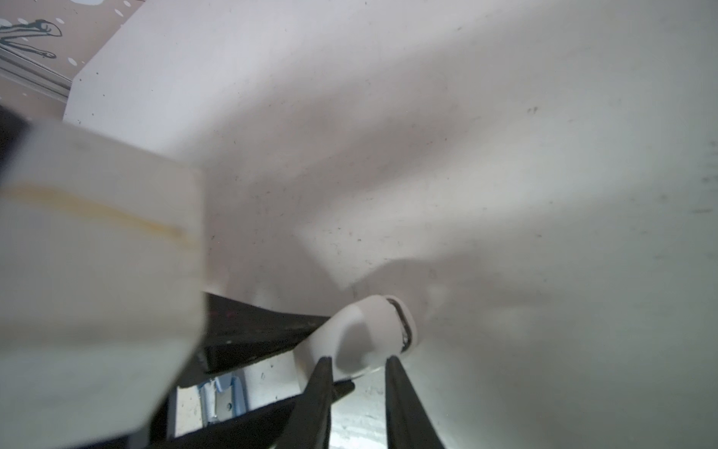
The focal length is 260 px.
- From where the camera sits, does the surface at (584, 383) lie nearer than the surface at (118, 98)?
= Yes.
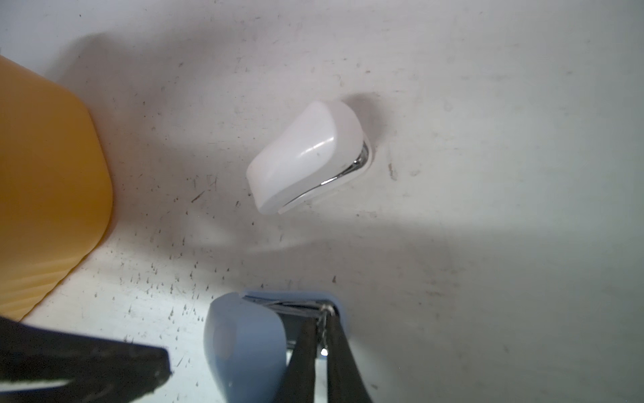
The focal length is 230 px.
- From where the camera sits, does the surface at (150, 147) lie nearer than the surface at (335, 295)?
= No.
